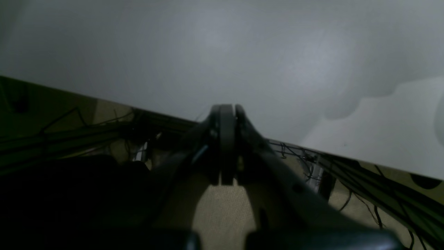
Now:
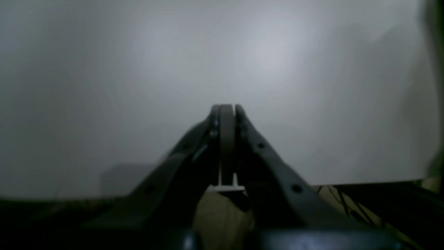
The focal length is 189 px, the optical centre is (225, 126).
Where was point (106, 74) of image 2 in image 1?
[273, 25]
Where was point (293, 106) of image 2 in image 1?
[435, 95]
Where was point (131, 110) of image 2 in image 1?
[285, 63]
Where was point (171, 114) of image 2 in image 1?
[319, 74]
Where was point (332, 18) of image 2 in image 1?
out of view
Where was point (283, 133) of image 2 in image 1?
[418, 118]
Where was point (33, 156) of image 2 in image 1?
[188, 81]
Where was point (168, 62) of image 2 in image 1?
[331, 27]
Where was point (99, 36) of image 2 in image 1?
out of view
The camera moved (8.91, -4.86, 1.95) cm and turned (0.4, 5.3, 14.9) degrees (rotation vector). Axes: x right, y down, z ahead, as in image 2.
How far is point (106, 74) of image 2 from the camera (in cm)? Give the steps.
In image 1: (273, 25)
Lens distortion: small
With the camera's turn undone = (273, 25) rotated by (-0.4, -5.3, -14.9) degrees = (228, 21)
Disparity in x = 228 - 106 = 122 px
Pixels from centre = 228 - 225 = 3 px
Depth = (focal length * move right - pixels from centre * move ahead) / disparity = (189 * 8.91 - 3 * 1.95) / 122 = (1683.99 - 5.85) / 122 = 1678.14 / 122 = 13.8 cm
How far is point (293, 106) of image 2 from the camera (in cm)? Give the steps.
In image 1: (435, 95)
Lens distortion: too large to triangulate
Depth ≈ 14.1 cm
